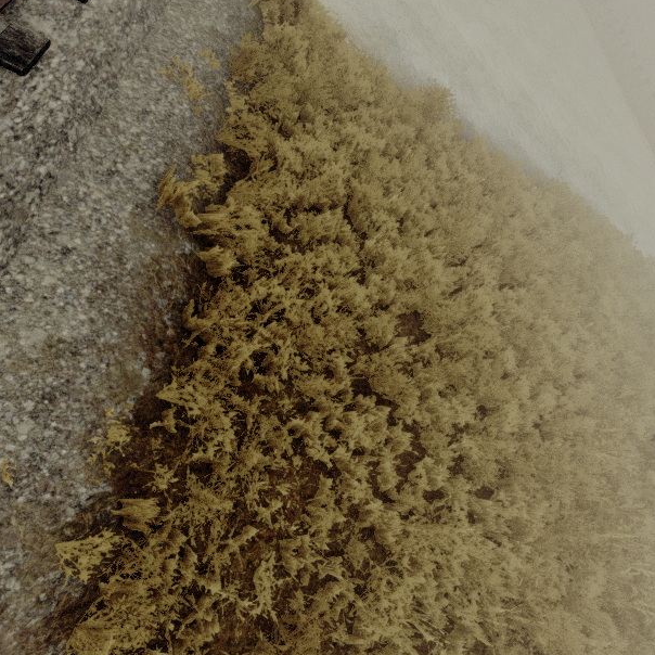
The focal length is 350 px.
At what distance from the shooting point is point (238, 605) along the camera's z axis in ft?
10.4

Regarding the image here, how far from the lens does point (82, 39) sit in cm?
373

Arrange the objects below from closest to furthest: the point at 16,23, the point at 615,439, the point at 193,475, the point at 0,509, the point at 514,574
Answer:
the point at 0,509 < the point at 193,475 < the point at 16,23 < the point at 514,574 < the point at 615,439

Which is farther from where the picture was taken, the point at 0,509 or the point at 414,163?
the point at 414,163

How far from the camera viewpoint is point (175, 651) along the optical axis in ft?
9.08

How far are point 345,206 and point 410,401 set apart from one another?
3509mm

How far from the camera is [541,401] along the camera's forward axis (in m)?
6.26

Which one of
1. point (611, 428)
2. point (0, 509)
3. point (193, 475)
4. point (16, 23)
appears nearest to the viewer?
point (0, 509)

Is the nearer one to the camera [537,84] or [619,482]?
[619,482]

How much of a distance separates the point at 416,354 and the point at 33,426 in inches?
187

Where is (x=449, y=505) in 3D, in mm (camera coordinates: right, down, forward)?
(1638, 2403, 4612)

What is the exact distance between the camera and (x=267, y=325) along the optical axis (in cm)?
405

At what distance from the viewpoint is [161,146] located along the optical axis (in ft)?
12.9

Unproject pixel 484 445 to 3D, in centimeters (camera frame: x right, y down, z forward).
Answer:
(232, 175, 509)

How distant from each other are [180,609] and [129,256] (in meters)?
3.23

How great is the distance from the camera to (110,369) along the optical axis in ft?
9.68

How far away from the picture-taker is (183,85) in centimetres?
435

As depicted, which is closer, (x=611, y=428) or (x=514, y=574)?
(x=514, y=574)

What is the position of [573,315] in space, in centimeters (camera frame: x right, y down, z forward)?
(591, -29, 836)

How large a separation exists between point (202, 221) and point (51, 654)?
153 inches

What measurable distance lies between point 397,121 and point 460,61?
24.2ft

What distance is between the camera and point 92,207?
3295mm
